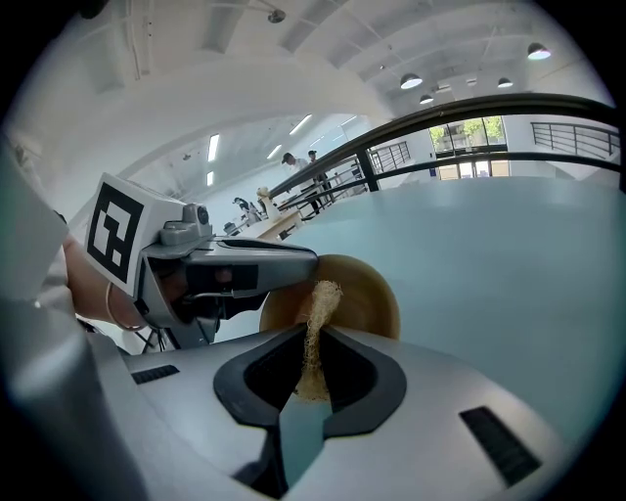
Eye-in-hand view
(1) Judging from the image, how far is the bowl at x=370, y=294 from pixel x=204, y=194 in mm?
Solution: 5558
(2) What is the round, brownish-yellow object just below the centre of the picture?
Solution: It is a bowl.
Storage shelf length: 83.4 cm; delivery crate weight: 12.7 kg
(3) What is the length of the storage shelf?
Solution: The storage shelf is 83.4 cm long.
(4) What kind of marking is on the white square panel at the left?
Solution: A black, blocky square marker pattern
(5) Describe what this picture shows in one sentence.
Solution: A fisheye view from a gripper shows its jaws at a tan, rough-looking item in front of a round bowl on a pale blue-green surface, with another gripper-like device at the left and a bright white room with people in the background.
